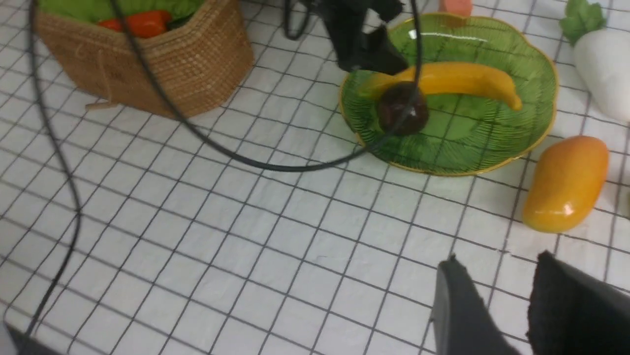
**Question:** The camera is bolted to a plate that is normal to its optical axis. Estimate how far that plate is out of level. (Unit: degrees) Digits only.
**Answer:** 32

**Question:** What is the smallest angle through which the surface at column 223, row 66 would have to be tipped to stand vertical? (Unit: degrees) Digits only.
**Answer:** 2

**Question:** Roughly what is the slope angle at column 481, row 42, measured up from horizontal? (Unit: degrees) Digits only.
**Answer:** 48

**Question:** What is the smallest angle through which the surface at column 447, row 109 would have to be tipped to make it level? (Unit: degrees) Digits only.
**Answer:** 1

